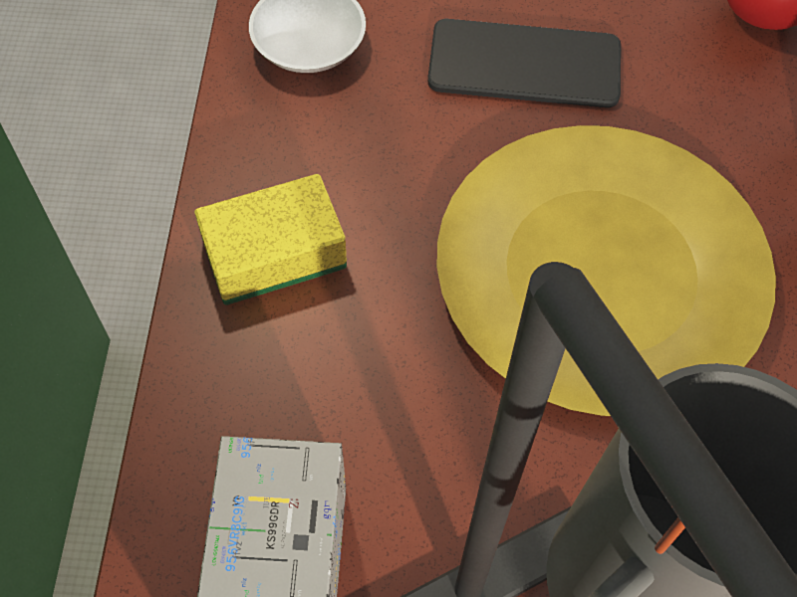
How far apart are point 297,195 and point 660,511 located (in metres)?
0.366

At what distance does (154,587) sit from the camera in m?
0.623

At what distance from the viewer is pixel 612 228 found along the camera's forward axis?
2.438 ft

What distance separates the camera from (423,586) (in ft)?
2.013

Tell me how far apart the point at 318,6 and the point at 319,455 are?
0.405 meters

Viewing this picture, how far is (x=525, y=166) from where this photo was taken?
0.757 meters

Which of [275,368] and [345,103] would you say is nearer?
[275,368]

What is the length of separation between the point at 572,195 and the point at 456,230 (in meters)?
0.093

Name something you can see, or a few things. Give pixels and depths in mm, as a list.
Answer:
- sponge (272,239): 694 mm
- bowl (307,32): 828 mm

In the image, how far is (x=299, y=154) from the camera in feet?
2.545

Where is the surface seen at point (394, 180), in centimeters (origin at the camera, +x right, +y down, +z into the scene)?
(-0.3, -8.6, 76.6)

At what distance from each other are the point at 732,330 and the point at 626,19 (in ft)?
0.947

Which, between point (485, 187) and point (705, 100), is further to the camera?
point (705, 100)

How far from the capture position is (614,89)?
0.799m

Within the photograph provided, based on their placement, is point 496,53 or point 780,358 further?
point 496,53

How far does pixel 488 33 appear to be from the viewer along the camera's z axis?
82.4 cm

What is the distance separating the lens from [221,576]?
1.795 ft

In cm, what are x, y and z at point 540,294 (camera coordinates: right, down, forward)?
(3.9, -0.1, 29.4)
